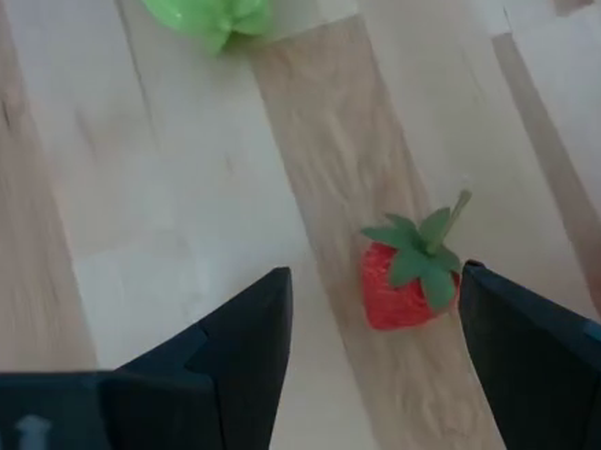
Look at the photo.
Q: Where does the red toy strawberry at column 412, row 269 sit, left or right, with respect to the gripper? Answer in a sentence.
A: The lateral correction needed for the red toy strawberry at column 412, row 269 is to the right.
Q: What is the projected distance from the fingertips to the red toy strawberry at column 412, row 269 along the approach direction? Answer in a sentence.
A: In the pointing direction, the distance still to close between the jaws and the red toy strawberry at column 412, row 269 is 2.1 cm.
